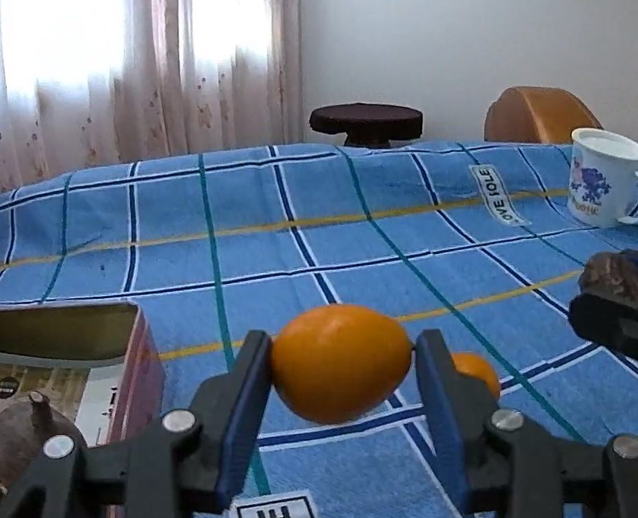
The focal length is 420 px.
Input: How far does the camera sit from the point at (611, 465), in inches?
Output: 2.3 inches
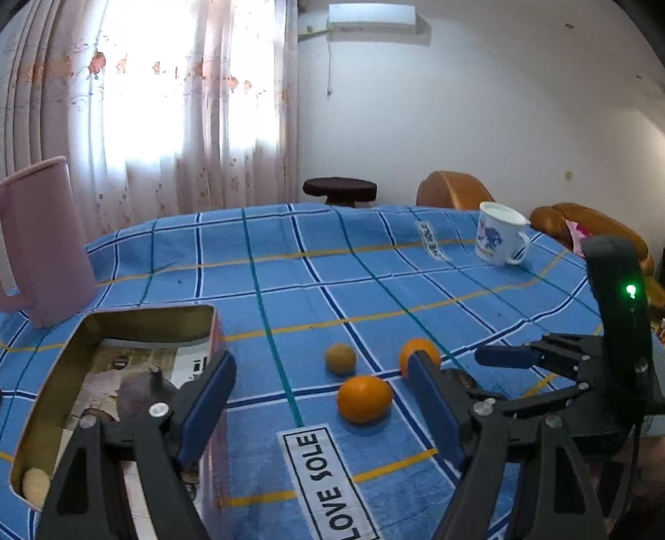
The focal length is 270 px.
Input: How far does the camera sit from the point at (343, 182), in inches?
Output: 86.7 inches
